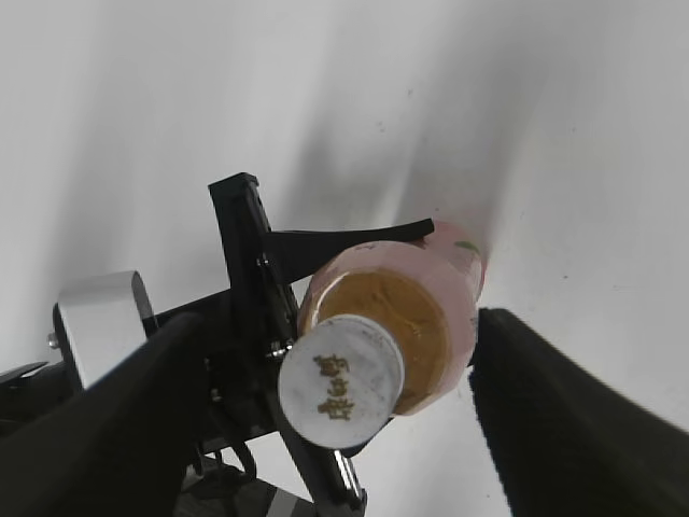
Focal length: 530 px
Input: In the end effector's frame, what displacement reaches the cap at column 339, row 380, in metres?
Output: Left 0.001 metres / down 0.012 metres / forward 0.004 metres
